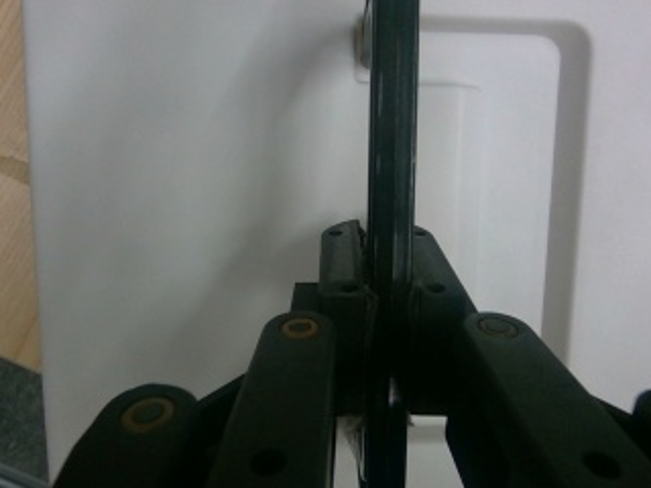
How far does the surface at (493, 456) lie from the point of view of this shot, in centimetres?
6.1
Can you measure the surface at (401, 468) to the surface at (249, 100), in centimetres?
14.0
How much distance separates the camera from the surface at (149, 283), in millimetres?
180
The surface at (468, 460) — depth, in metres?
0.071
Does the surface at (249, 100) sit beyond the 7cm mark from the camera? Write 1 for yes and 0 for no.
1
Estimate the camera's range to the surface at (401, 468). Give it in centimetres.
8.6
